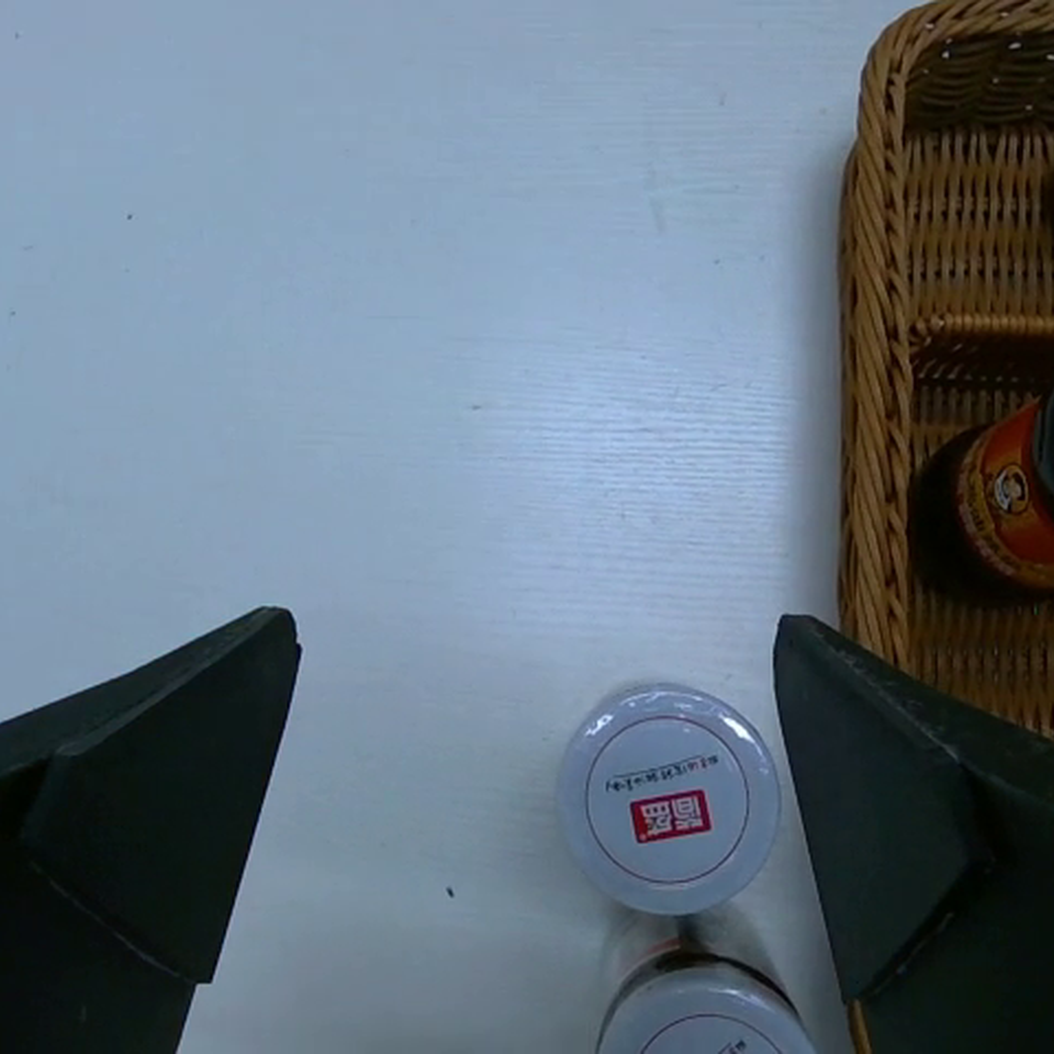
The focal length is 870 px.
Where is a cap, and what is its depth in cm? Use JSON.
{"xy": [668, 780], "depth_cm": 23.4}
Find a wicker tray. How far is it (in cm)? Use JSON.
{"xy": [1019, 64], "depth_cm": 31.7}
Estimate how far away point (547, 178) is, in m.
0.367
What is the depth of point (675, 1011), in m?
0.226
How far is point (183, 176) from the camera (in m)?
0.382
